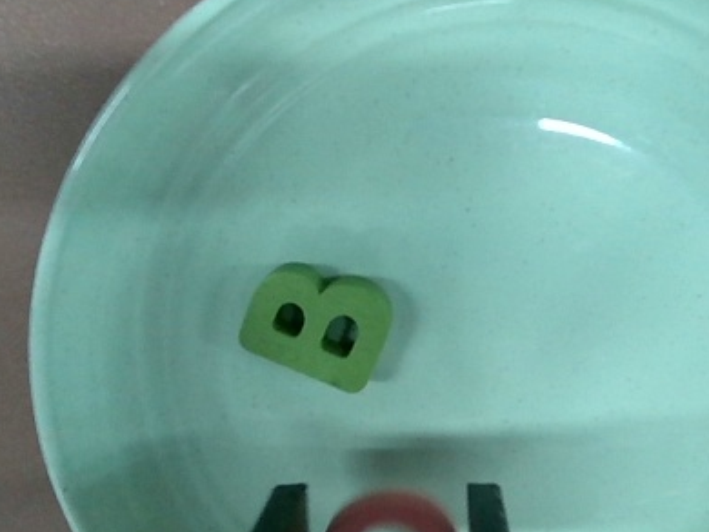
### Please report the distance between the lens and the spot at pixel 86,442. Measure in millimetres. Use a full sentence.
The camera is separated from the spot at pixel 86,442 by 157mm.

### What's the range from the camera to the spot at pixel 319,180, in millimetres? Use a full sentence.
Seen from the camera, the spot at pixel 319,180 lies at a depth of 155mm.

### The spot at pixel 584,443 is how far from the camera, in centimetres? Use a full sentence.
The spot at pixel 584,443 has a depth from the camera of 16.4cm.

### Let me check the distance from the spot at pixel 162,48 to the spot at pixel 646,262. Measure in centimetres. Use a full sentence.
The distance separating the spot at pixel 162,48 and the spot at pixel 646,262 is roughly 10.8cm.

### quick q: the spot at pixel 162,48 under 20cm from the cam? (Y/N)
Y

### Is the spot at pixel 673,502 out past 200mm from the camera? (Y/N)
N

